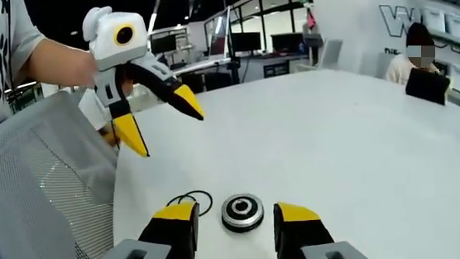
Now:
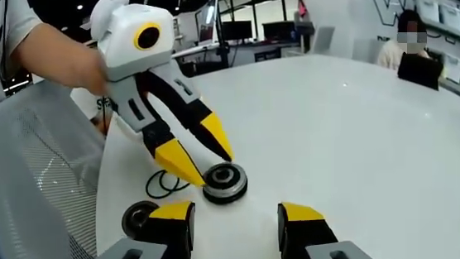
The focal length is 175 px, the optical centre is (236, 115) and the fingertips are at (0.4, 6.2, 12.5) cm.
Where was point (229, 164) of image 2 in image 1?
[247, 195]
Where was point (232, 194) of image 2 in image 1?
[249, 224]
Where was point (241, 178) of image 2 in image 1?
[258, 209]
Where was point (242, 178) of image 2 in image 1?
[259, 208]
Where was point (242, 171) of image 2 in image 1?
[259, 201]
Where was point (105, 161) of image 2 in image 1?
[119, 176]
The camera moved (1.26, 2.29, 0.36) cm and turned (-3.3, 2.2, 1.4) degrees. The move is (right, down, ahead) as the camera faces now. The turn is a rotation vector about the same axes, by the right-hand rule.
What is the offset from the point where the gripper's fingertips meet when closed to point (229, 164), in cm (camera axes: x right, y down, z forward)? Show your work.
Match in image 1: (247, 195)
Lens distortion: too large to triangulate
Depth ≈ 17.1 cm
Right of the camera = (x − centre x) × depth ÷ focal length = (229 − 236) × 17.1 ÷ 175 = -0.7 cm
Down from the camera = (y − centre y) × depth ÷ focal length = (164 − 115) × 17.1 ÷ 175 = 4.8 cm
From the fingertips = (right, down, depth) − fingertips = (-0.7, 4.8, 17.1) − (0.4, 6.2, 12.5) = (-1.1, -1.4, 4.6) cm
Is that point where the fingertips would close? no
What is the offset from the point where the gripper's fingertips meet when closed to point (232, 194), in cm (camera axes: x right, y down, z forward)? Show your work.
Match in image 1: (249, 224)
Lens distortion: too large to triangulate
Depth ≈ 13.9 cm
Right of the camera ≈ -0.3 cm
Down from the camera ≈ 6.7 cm
From the fingertips = (right, down, depth) − fingertips = (-0.3, 6.7, 13.9) − (0.4, 6.2, 12.5) = (-0.7, 0.5, 1.4) cm
Is that point where the fingertips would close? maybe
